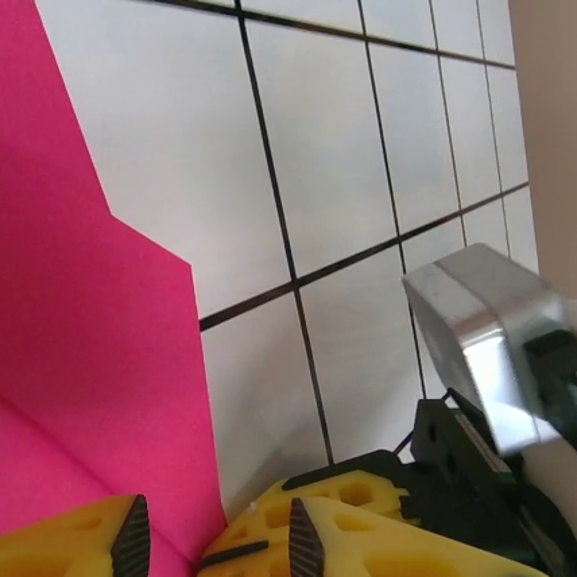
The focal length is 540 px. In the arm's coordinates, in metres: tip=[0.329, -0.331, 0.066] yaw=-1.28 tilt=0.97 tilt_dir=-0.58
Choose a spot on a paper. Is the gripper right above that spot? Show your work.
Paper: at (42, 376)
Where the gripper would land: (55, 481)
Error right in the image ≈ -0.005 m
Error up in the image ≈ 0.025 m
Image right, in the arm's axes = (cos(yaw), sin(yaw)) = (cos(-1.28), sin(-1.28)) = (0.287, -0.958)
Image up, in the arm's axes = (-sin(yaw), cos(yaw)) = (0.958, 0.287)
Move = error right × image right + error up × image up = -0.005 × (0.287, -0.958) + 0.025 × (0.958, 0.287) = (0.023, 0.012) m
Goal = tip + move = (0.329, -0.331) + (0.023, 0.012) = (0.352, -0.319) m
Distance to move = √(0.023² + 0.012²) = 0.026 m
Lined up (within 0.02 m)? 0.026 ≥ 0.02, so no
